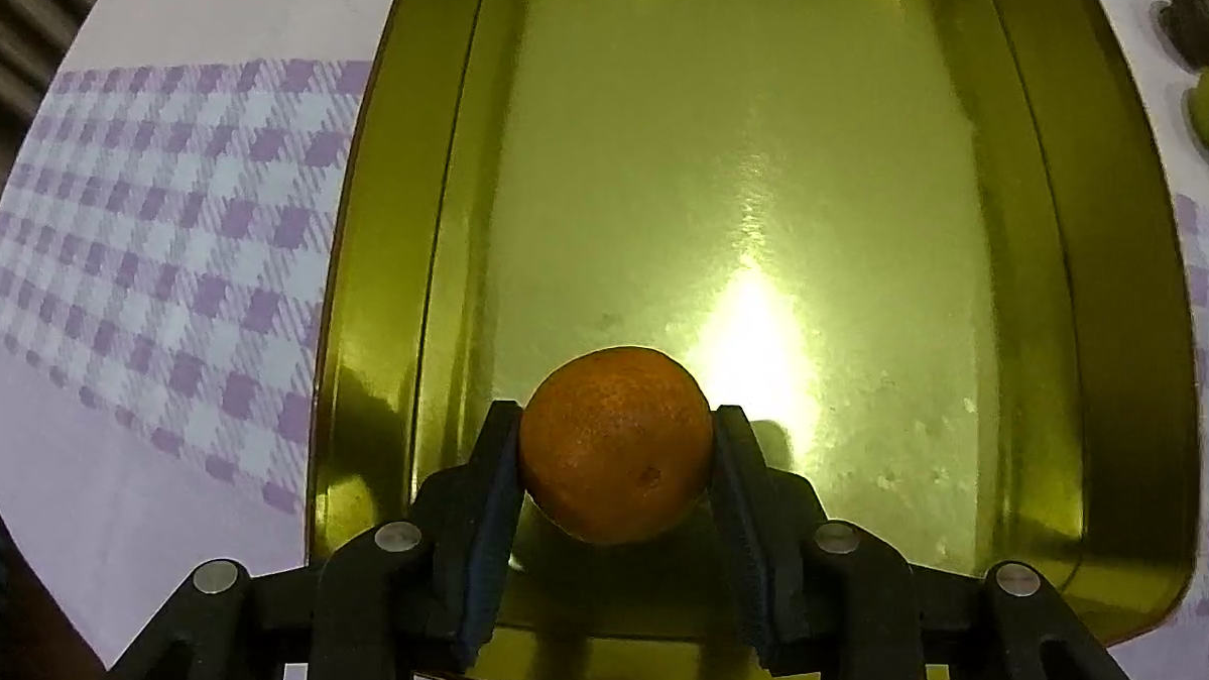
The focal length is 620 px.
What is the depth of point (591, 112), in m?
0.166
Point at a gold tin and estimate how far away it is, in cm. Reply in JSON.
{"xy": [1114, 137], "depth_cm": 11.1}
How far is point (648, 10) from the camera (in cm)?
17.6
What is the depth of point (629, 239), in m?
0.153
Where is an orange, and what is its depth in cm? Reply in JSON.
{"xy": [615, 465], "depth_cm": 10.0}
